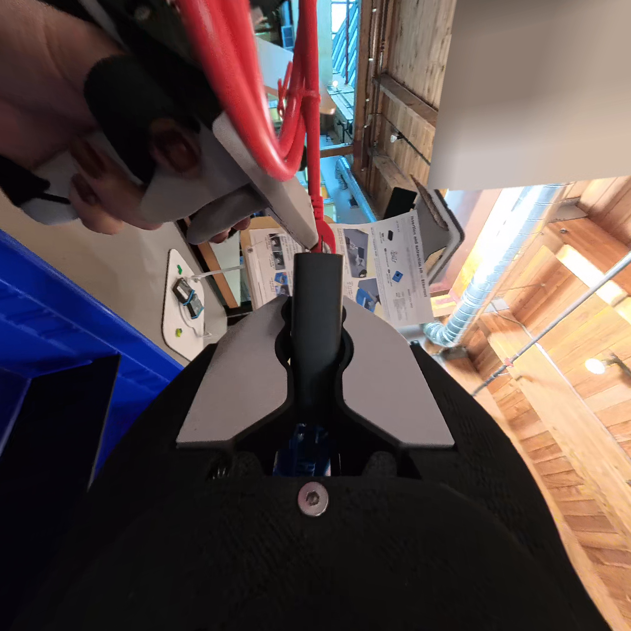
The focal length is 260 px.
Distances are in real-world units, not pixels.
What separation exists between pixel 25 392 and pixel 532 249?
3550mm

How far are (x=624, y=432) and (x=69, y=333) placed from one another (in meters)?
3.58

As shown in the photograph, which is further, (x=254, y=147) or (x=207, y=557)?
(x=254, y=147)

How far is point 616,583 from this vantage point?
99.42 inches

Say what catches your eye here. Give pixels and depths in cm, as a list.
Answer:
- red plug (324,237): 12.0 cm
- printed instruction sheet (382,273): 69.0 cm
- black switch (317,280): 8.9 cm
- blue bin (51,324): 19.3 cm

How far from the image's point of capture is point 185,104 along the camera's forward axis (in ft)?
0.32

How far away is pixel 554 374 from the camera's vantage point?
267.6 centimetres

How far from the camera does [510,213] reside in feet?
6.55

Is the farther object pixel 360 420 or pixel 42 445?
pixel 42 445

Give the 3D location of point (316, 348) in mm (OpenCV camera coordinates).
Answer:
(0, 11, 90)

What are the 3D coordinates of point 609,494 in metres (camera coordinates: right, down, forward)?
(2.359, 1.436, 2.125)

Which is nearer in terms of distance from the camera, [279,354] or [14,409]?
[279,354]

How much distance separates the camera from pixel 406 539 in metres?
0.04

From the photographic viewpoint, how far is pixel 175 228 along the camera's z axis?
0.60m

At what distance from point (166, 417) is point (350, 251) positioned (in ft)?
2.08

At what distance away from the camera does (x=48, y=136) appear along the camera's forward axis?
11.8 centimetres

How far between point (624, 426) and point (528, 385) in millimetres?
670

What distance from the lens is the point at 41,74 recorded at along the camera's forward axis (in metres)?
0.10
